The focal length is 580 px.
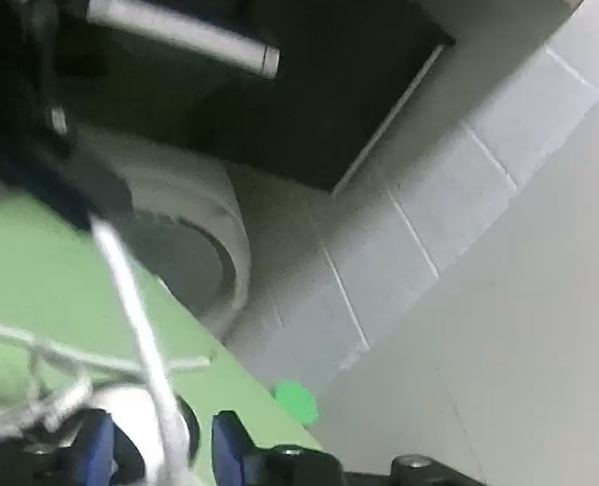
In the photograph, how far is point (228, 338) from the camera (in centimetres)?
71.8

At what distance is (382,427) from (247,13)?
1.173ft

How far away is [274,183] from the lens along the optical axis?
70.5cm

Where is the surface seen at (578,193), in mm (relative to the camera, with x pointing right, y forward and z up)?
(207, 389, 38)

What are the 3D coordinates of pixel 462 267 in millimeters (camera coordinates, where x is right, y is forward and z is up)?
(136, 466, -18)

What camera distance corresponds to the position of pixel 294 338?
2.029 feet

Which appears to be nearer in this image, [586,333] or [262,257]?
[586,333]

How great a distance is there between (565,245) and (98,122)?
367 millimetres

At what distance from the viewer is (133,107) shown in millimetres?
433

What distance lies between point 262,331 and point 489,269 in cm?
30.8

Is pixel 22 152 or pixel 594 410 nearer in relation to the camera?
pixel 22 152

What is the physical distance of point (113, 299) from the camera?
0.419 metres

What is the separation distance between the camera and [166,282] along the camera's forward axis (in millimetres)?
609

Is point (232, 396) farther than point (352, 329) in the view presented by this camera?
No

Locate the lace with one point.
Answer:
(145,328)

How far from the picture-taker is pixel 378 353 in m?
0.521

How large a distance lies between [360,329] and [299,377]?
9.9cm

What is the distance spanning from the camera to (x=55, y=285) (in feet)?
1.299
